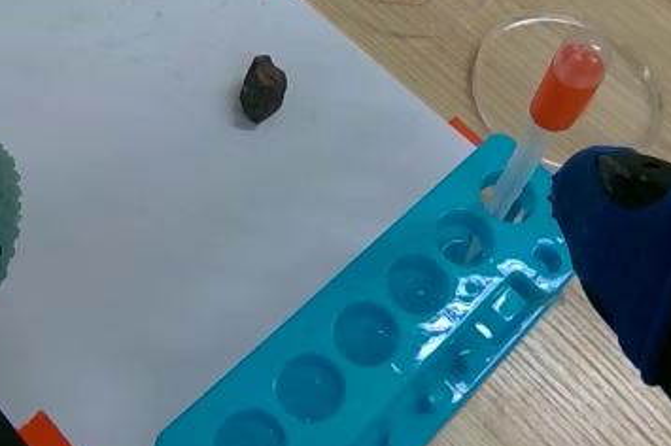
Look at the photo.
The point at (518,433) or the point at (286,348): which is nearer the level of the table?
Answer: the point at (518,433)
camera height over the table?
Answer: 27.8 centimeters
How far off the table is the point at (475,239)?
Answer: 6.9 centimeters
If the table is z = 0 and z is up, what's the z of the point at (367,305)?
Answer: 7.1 centimeters
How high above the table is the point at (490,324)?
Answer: 6.5 centimeters
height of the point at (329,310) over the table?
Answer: 7.1 centimeters
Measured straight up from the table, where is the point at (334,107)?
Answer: 0.0 centimeters
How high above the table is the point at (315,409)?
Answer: 6.8 centimeters
